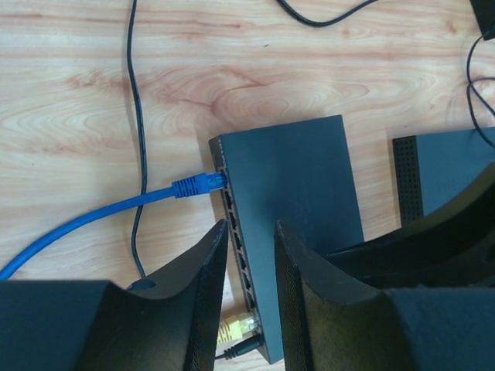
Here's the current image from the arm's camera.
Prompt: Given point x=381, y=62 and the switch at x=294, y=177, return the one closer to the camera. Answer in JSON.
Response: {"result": "switch at x=294, y=177"}

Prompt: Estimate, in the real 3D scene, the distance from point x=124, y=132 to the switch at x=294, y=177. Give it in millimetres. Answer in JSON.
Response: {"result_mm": 115}

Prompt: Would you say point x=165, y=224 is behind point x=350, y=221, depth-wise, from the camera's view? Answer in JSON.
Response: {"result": false}

